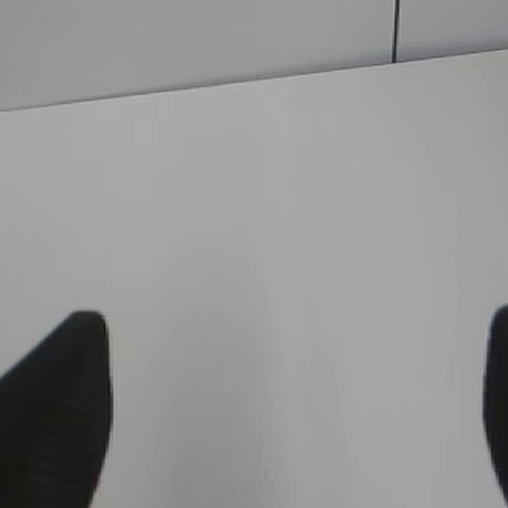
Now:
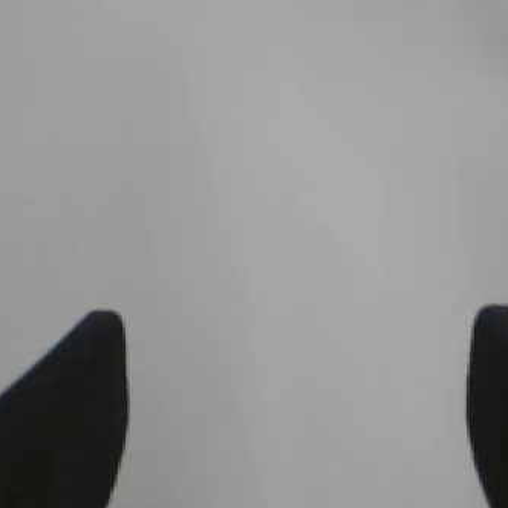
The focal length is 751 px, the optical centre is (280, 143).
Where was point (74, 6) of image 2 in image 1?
[127, 246]
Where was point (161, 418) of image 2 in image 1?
out of view
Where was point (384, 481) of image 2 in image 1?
out of view
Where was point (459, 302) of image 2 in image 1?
out of view
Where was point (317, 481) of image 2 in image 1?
out of view
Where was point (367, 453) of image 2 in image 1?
out of view
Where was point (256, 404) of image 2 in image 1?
out of view
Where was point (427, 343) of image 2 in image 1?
out of view
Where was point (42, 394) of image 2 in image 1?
on the gripper
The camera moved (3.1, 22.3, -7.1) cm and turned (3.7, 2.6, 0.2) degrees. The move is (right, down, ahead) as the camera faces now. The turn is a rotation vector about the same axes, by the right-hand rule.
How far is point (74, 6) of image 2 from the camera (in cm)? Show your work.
Match in image 1: (127, 246)
Lens distortion: small
Without the rotation = (127, 246) rotated by (-3.7, -2.6, -0.2) degrees = (90, 298)
Shift in y = 298 - 6 = 292 px
Pixels from centre = 298 - 143 = 155 px
Depth = (focal length * move down - pixels from centre * move ahead) / shift = (751 * 22.3 - 155 * (-7.1)) / 292 = (16747.3 - (-1100.5)) / 292 = 17847.8 / 292 = 61.1 cm
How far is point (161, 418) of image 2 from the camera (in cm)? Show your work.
Match in image 1: out of view, so can't triangulate
Estimated depth ≈ 38.1 cm
